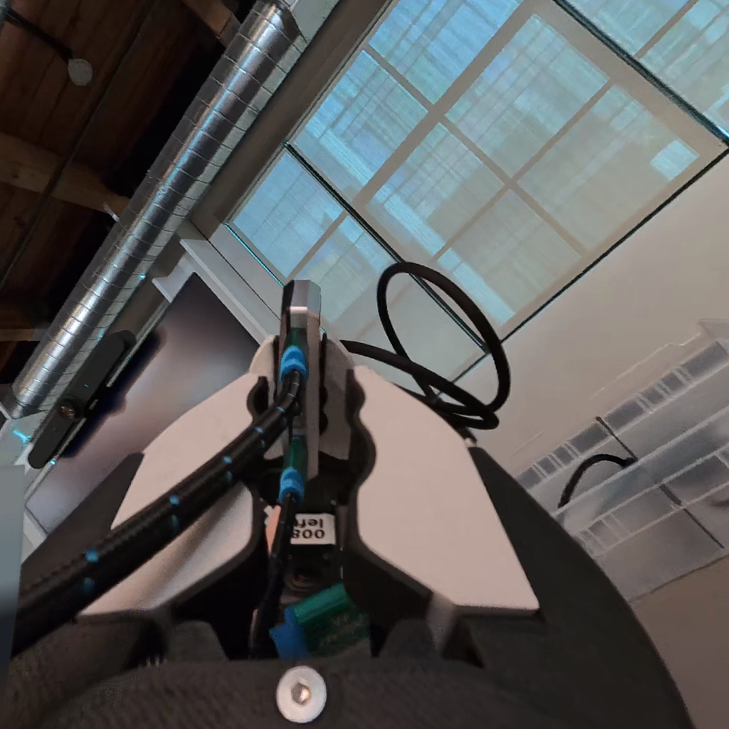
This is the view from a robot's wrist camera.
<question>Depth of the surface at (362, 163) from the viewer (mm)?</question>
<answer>Somewhere near 3037 mm.</answer>
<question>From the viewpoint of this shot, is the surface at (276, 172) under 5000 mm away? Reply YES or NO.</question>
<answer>YES</answer>
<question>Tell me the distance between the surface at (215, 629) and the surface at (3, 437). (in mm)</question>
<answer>approx 3907 mm</answer>
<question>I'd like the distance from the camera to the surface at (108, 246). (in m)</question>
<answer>Looks like 2.597 m.</answer>
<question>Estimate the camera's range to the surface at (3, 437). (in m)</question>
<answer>About 2.821 m.</answer>
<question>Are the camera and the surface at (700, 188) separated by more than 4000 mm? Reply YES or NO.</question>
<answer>NO</answer>
